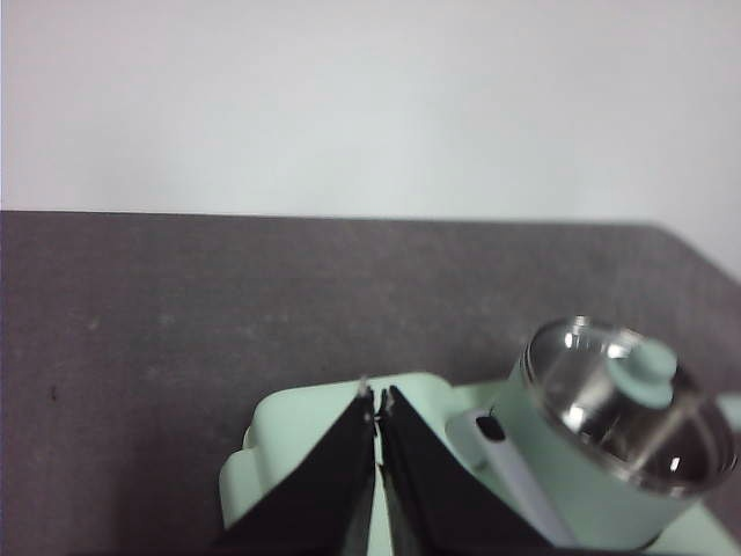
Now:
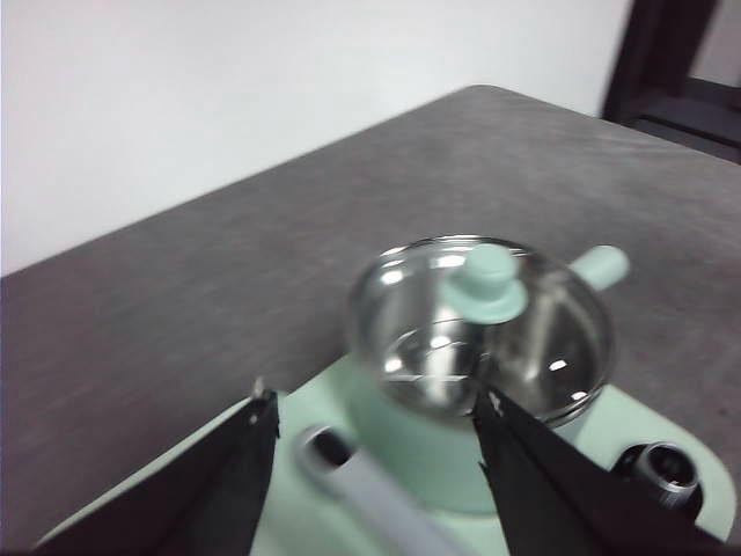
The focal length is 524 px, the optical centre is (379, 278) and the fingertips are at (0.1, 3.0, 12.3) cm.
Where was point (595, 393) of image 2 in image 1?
[693, 497]
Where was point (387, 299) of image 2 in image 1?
[554, 353]
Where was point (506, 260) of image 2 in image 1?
[670, 362]
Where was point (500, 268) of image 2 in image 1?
[663, 365]
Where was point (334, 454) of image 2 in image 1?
[491, 432]
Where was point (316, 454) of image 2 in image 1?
[476, 426]
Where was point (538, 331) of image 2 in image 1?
[660, 433]
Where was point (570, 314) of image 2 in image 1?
[695, 430]
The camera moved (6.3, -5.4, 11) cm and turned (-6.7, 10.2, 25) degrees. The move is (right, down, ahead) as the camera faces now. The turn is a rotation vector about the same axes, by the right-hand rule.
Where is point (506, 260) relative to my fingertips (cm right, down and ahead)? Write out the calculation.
In image 1: (670, 362)
Lens distortion: small
Corrected for the turn = (670, 362) rotated by (6.7, -10.2, -25) degrees = (555, 196)
Shift in y = 196 - 260 = -64 px
Pixels from centre = 196 - 278 = -82 px
Depth = (focal length * move down - pixels from centre * move ahead) / shift = (524 * (-5.4) - (-82) * 11) / (-64) = (-2829.6 - (-902)) / (-64) = -1927.6 / (-64) = 30.1 cm
Right of the camera = (x - centre x) * depth / focal length = (506 - 379) * 30.1 / 524 = 7.3 cm
Down from the camera = (y - centre y) * depth / focal length = (260 - 278) * 30.1 / 524 = -1.0 cm
From the fingertips = (right, down, depth) - fingertips = (7.3, -1.0, 30.1) - (0.1, 3.0, 12.3) = (7.2, -4.0, 17.8) cm
Between the fingers? no
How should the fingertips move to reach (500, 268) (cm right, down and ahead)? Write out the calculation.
In image 1: (663, 365)
Lens distortion: small
Corrected for the turn = (663, 365) rotated by (6.7, -10.2, -25) degrees = (551, 202)
Shift in y = 202 - 268 = -66 px
Pixels from centre = 202 - 278 = -76 px
Depth = (focal length * move down - pixels from centre * move ahead) / shift = (524 * (-5.4) - (-76) * 11) / (-66) = (-2829.6 - (-836)) / (-66) = -1993.6 / (-66) = 30.2 cm
Right of the camera = (x - centre x) * depth / focal length = (500 - 379) * 30.2 / 524 = 7.0 cm
Down from the camera = (y - centre y) * depth / focal length = (268 - 278) * 30.2 / 524 = -0.6 cm
From the fingertips = (right, down, depth) - fingertips = (7.0, -0.6, 30.2) - (0.1, 3.0, 12.3) = (6.9, -3.6, 17.9) cm
Between the fingers? no
